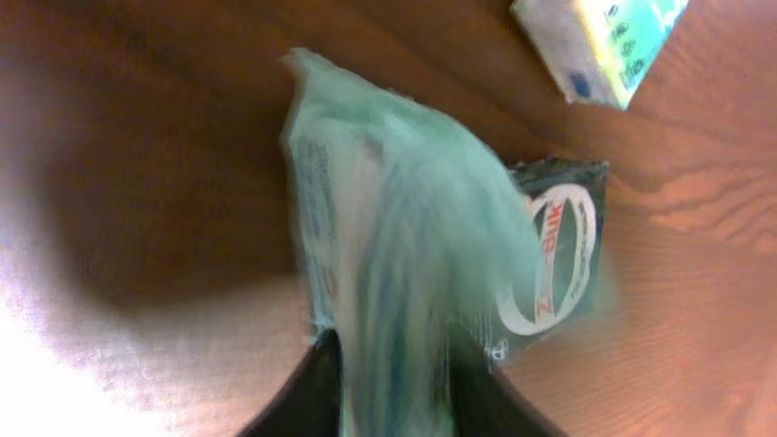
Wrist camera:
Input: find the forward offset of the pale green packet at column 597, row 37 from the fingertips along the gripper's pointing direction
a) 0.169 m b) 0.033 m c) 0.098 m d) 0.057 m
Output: d
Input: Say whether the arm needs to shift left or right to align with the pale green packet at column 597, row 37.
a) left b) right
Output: b
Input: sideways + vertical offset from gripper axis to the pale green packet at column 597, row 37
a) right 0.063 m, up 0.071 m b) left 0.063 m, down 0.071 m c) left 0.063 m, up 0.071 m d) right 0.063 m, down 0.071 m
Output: a
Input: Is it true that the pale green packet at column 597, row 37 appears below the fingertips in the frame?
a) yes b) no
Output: b
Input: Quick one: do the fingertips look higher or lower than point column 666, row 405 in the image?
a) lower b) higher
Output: b
